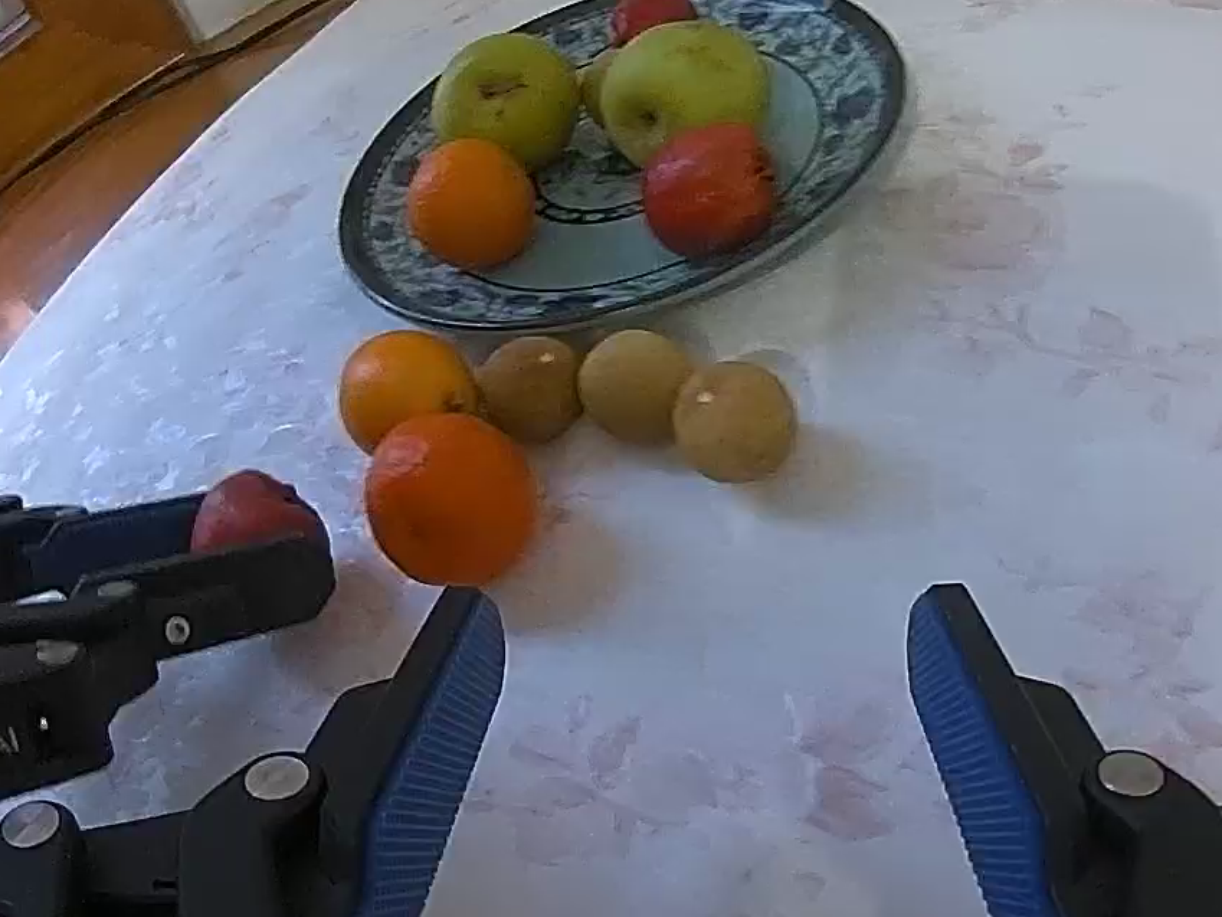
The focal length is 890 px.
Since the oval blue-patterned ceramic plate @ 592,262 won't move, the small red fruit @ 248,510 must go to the right in the image to meet it.
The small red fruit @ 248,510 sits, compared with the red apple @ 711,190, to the left in the photo.
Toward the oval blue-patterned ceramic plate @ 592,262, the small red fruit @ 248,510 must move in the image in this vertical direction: up.
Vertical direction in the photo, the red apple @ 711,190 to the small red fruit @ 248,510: down.
